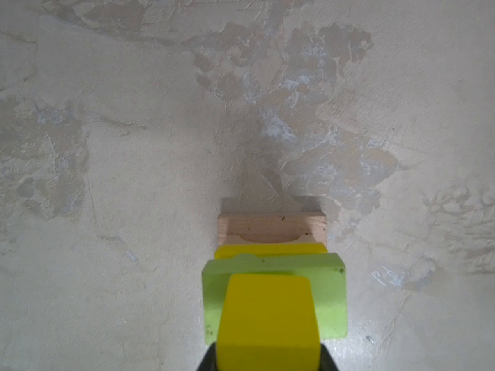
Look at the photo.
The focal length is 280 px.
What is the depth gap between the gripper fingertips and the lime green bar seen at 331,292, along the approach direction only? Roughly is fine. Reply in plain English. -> That'd be 20 millimeters.
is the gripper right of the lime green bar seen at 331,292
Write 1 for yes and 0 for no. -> 0
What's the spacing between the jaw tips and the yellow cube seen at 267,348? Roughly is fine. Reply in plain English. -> Estimated at 18 millimeters.
